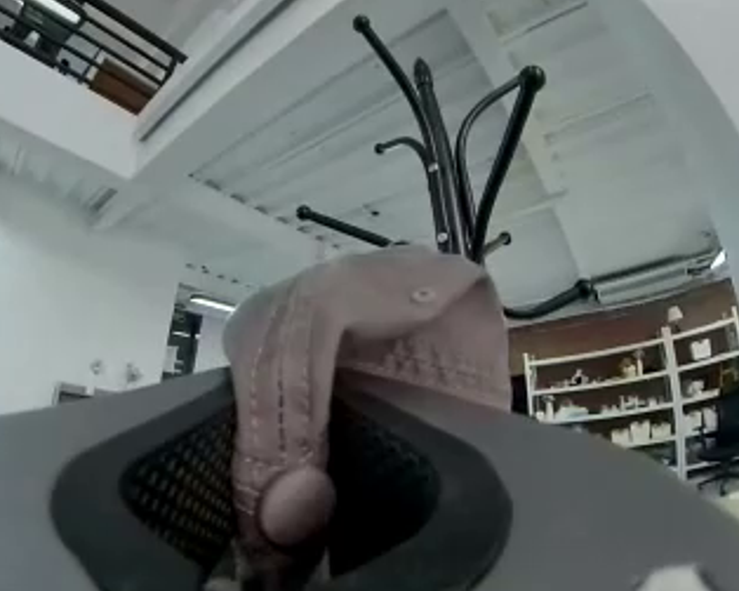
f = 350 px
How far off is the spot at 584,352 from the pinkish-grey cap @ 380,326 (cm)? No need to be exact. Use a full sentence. The actual distance between the pinkish-grey cap @ 380,326 and the spot at 584,352 is close to 510 cm.
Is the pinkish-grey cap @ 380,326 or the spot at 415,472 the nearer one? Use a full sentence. Weighing the pinkish-grey cap @ 380,326 against the spot at 415,472 for camera distance, the nearer is the spot at 415,472.
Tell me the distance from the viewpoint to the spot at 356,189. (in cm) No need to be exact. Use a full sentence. The distance from the camera to the spot at 356,189 is 235 cm.
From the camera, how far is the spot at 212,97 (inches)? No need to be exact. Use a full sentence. From where the picture was taken, the spot at 212,97 is about 48 in away.
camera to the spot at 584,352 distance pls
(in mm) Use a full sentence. The estimated depth of the spot at 584,352 from the camera is 4389 mm.
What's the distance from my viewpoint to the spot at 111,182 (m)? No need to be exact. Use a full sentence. The spot at 111,182 lies at roughly 1.75 m from the camera.
